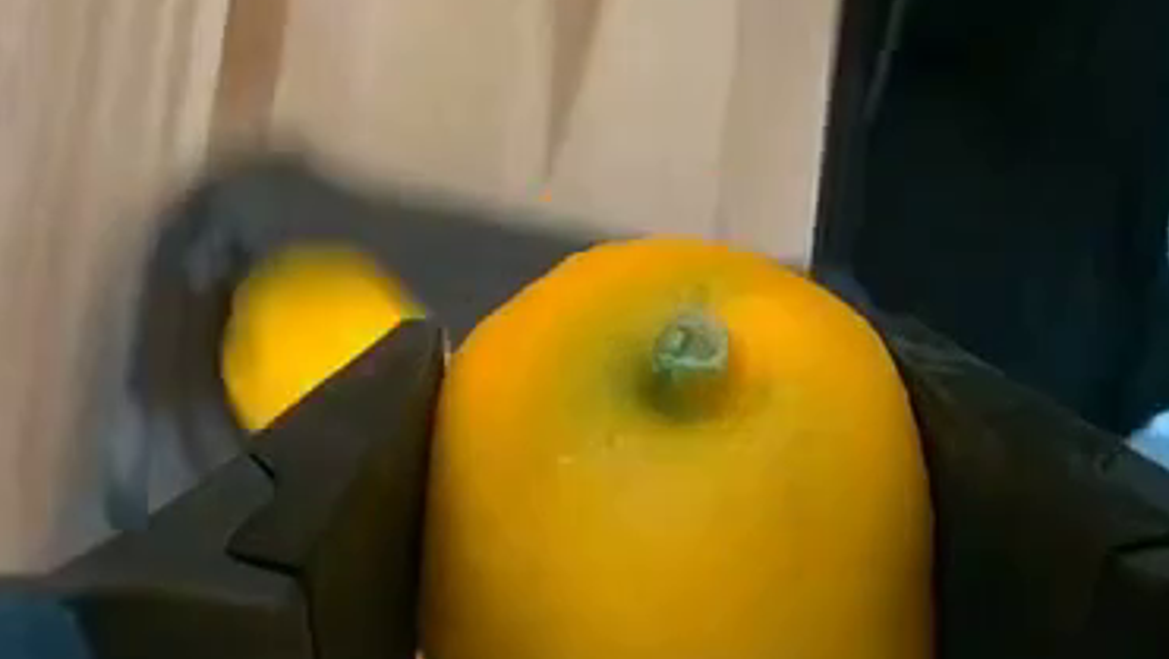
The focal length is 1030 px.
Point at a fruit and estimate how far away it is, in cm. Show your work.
Position in the image: (682, 490)
Endpoints: (430, 496), (927, 496)
Span in pixels = 927 - 430 = 497 px
Real span ~ 4.1 cm
Depth = focal length * real span / span in pixels = 1030 * 4.1 / 497 = 8.5 cm
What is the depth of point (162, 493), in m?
0.26
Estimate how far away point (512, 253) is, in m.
0.31
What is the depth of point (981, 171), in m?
0.48
